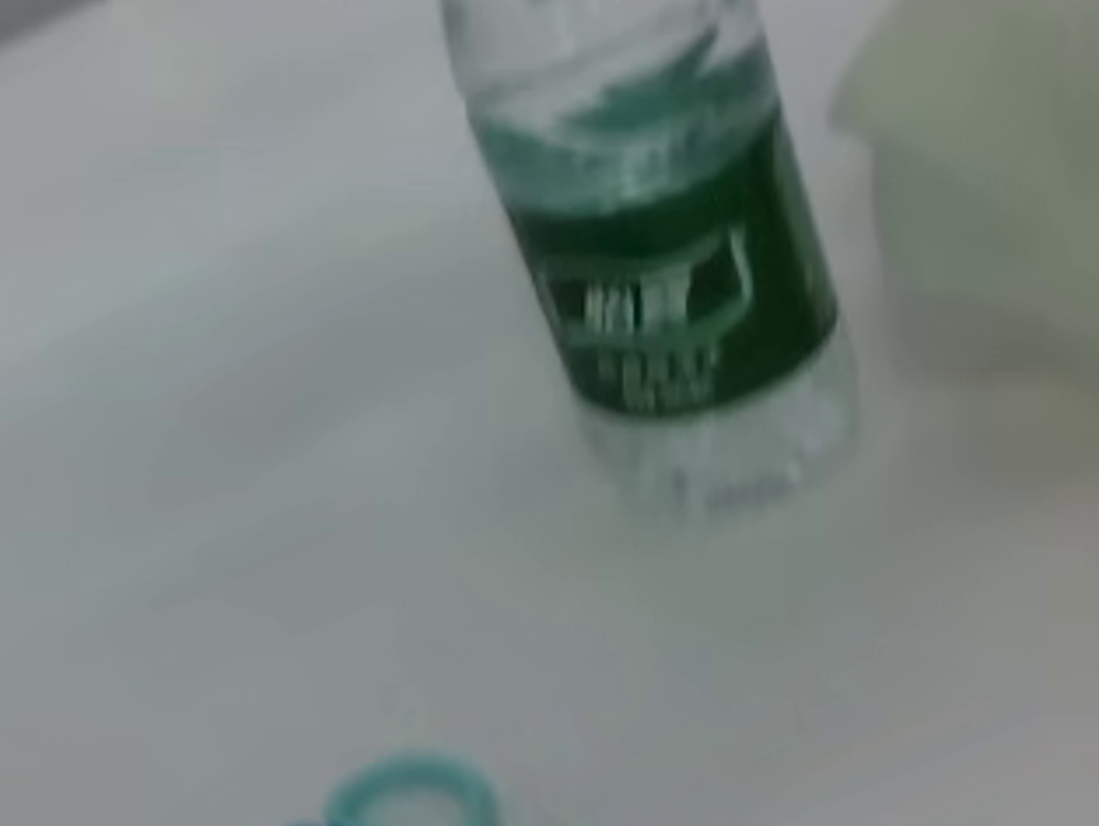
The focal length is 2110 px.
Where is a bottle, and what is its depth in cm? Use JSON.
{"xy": [603, 26], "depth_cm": 38.7}
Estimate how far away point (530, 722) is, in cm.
41.6
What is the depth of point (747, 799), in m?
0.381
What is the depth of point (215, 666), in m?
0.465
